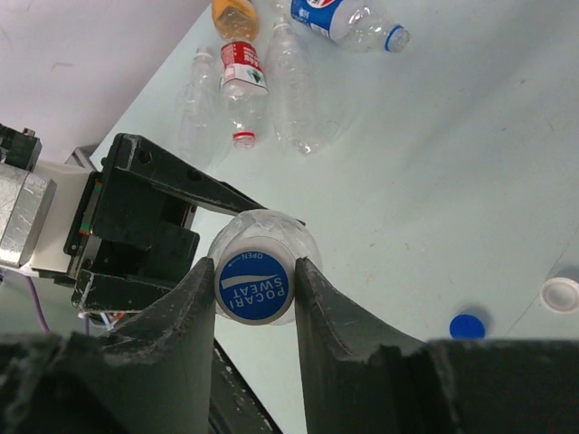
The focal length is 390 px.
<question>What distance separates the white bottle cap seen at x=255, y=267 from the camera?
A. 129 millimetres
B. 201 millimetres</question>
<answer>A. 129 millimetres</answer>
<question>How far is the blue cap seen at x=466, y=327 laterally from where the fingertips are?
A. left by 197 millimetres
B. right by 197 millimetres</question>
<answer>B. right by 197 millimetres</answer>
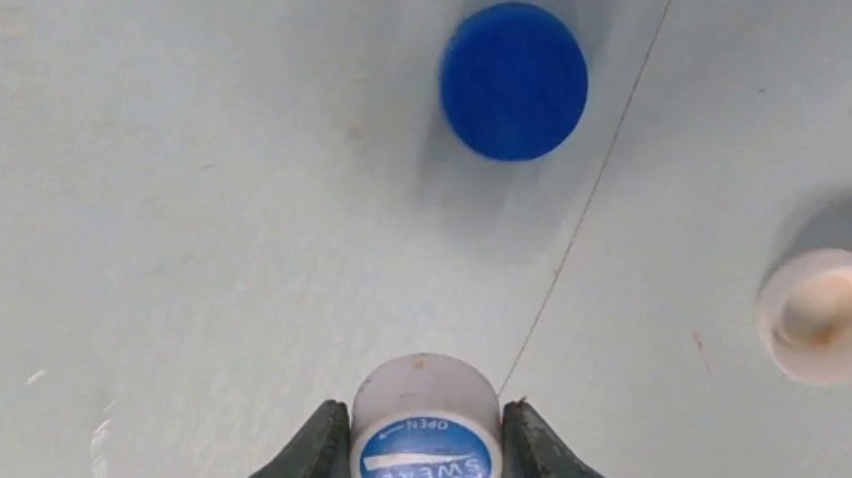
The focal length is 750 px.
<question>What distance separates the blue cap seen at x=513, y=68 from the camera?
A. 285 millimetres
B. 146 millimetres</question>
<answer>B. 146 millimetres</answer>
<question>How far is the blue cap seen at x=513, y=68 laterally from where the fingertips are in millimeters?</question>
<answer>right by 17 millimetres</answer>
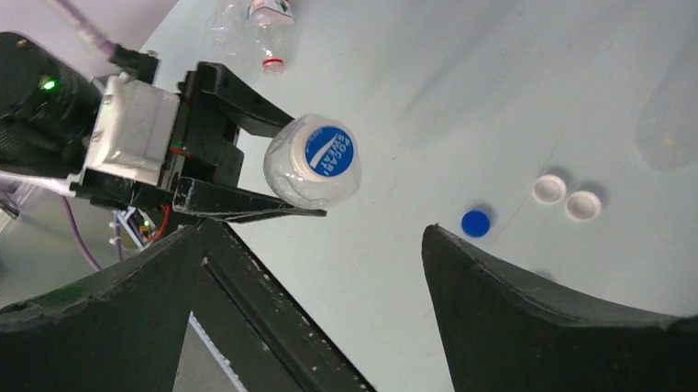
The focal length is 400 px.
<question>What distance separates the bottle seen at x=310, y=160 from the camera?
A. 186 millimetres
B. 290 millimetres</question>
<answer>A. 186 millimetres</answer>
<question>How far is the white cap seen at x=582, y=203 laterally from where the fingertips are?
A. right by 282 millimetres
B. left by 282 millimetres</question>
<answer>A. right by 282 millimetres</answer>
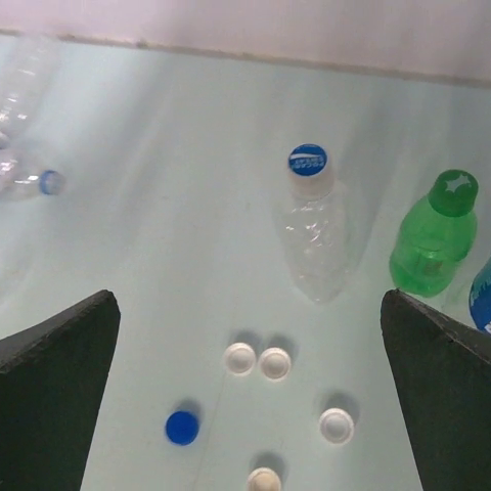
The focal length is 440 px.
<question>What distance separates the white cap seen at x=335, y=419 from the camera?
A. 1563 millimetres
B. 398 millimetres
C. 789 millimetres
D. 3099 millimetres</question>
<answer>B. 398 millimetres</answer>
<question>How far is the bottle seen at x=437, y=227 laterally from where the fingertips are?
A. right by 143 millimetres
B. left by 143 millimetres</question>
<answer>A. right by 143 millimetres</answer>
